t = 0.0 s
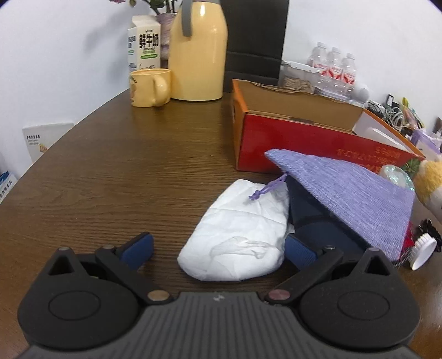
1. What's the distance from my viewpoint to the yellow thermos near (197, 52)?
The yellow thermos near (197, 52) sits about 0.385 m away.
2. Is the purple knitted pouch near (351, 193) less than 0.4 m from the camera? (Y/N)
Y
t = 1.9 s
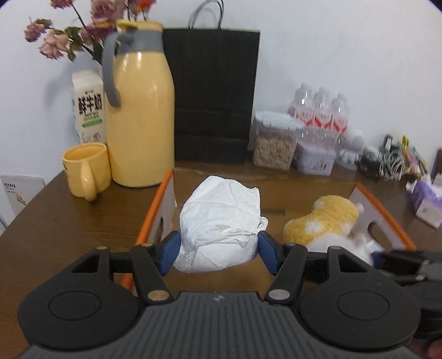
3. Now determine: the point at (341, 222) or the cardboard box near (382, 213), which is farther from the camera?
The farther one is the cardboard box near (382, 213).
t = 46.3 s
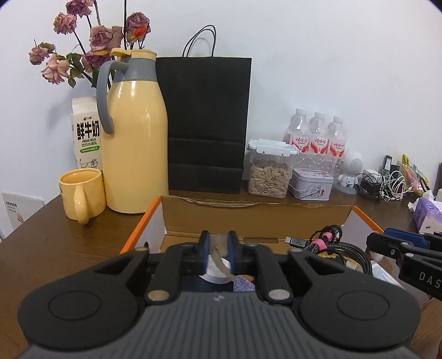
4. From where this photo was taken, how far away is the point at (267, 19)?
Its depth is about 0.446 m.
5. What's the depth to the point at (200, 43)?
Around 0.477 m.
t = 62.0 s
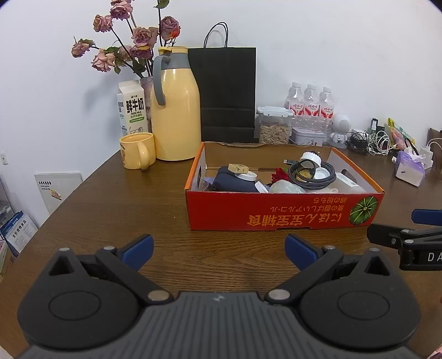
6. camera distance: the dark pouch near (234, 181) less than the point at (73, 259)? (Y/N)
N
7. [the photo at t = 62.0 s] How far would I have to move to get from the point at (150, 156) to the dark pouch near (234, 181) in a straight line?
It comes to 0.284 m.
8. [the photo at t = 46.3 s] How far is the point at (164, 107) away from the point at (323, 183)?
Around 0.421 m.
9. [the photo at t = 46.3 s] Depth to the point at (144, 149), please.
About 0.351 m from the camera.
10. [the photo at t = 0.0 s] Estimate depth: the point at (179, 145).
Its depth is about 0.283 m.
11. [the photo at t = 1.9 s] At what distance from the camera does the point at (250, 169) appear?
Estimated at 0.493 m.
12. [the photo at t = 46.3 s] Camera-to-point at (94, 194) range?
That's 0.335 m.
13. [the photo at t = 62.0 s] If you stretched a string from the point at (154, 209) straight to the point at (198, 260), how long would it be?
Looks like 0.147 m.
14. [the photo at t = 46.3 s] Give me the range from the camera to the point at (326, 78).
0.507 m, roughly.
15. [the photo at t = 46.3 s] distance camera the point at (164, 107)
0.375 m, roughly.
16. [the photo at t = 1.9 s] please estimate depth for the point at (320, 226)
The depth is 0.185 m.
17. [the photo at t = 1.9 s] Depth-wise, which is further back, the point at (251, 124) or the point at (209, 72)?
It's the point at (251, 124).
